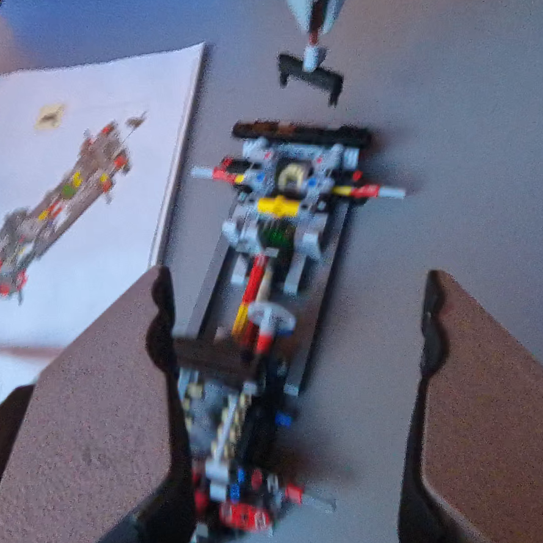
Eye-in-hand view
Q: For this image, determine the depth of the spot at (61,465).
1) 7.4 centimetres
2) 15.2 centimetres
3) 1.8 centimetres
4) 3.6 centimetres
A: 1
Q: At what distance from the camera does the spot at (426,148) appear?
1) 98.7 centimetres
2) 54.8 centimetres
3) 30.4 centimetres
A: 3
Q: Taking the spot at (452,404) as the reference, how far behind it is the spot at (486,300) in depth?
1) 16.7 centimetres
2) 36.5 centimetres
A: 1
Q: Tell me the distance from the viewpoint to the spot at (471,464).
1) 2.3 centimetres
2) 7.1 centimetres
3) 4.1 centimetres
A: 2
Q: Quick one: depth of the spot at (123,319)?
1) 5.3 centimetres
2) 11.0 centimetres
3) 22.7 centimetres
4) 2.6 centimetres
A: 2
